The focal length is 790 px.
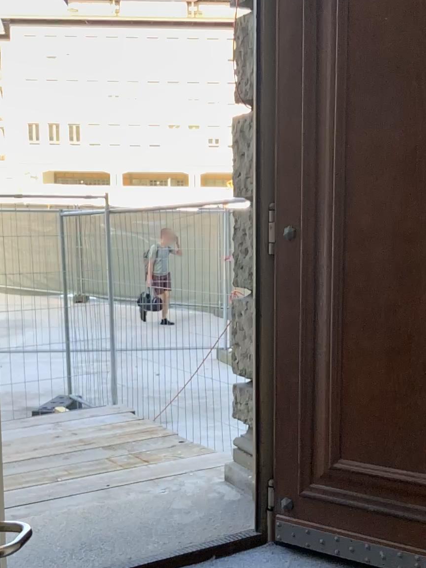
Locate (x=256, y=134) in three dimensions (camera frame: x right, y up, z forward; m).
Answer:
(0.21, 0.69, 3.74)

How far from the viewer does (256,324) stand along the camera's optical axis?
382cm

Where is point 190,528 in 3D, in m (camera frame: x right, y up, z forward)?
(-0.11, -1.22, 3.91)

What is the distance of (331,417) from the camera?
3488mm

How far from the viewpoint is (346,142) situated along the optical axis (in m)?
3.37

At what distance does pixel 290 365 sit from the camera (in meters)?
3.68

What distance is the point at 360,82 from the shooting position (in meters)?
3.32

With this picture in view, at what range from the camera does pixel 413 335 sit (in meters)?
3.26

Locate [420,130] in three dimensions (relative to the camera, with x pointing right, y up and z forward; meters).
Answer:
(0.83, 0.61, 3.18)

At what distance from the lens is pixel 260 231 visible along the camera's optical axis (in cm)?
374

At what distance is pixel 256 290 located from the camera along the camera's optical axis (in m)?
3.80

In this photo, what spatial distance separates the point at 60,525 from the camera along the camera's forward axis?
3944mm

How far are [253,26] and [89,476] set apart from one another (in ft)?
8.90
